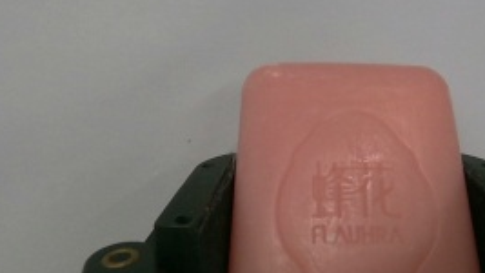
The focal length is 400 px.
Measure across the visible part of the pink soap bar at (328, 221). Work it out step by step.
Physical size ≈ 4.9 cm
Endpoints: (233, 221), (469, 221)
Size in the image = 469 − 233 = 236 px
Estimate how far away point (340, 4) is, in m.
0.140
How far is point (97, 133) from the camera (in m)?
0.118
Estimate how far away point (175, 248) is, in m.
0.068
